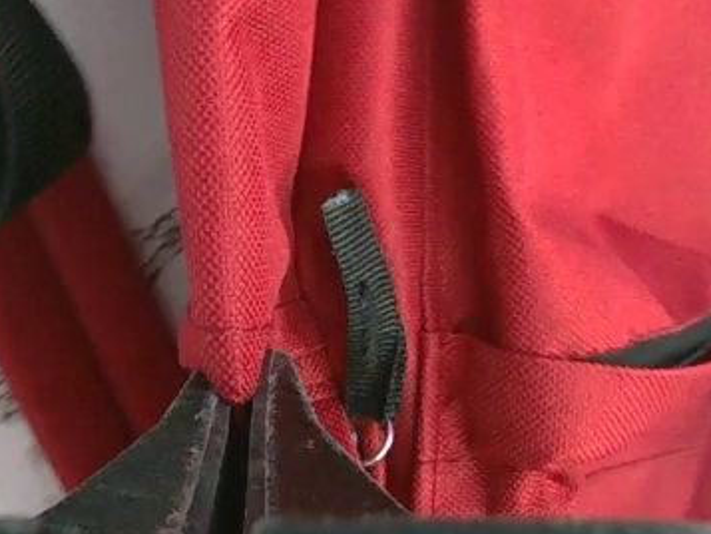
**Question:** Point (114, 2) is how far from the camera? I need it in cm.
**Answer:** 20.1

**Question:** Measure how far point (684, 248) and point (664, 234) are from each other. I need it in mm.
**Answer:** 11

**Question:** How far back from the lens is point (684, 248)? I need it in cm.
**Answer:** 28.7

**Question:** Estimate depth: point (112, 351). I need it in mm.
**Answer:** 205

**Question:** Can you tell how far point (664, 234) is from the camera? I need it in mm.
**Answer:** 281

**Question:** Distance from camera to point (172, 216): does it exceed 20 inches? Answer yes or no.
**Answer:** no

